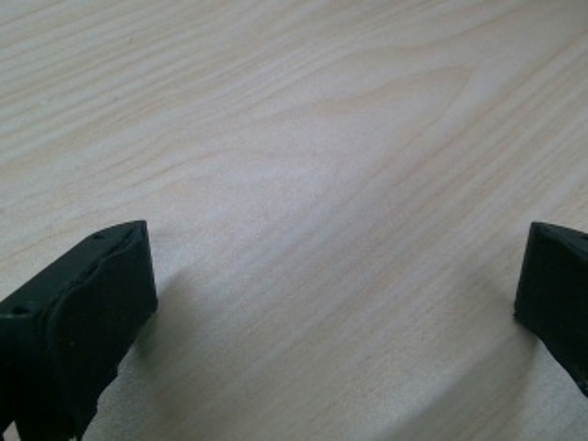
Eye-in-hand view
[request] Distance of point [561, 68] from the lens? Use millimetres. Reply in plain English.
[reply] Point [561, 68] lies at roughly 132 mm from the camera.
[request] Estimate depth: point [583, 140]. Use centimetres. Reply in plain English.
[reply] The depth of point [583, 140] is 11.9 cm.
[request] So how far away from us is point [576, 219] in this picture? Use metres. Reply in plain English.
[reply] In this image, the depth of point [576, 219] is roughly 0.107 m.
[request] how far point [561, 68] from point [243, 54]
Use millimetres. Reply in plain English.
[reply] The Euclidean distance from point [561, 68] to point [243, 54] measures 108 mm.
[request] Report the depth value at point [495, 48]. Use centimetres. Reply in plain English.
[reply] From the lens, point [495, 48] is about 13.7 cm away.
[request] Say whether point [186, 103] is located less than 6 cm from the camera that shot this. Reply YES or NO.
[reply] NO.
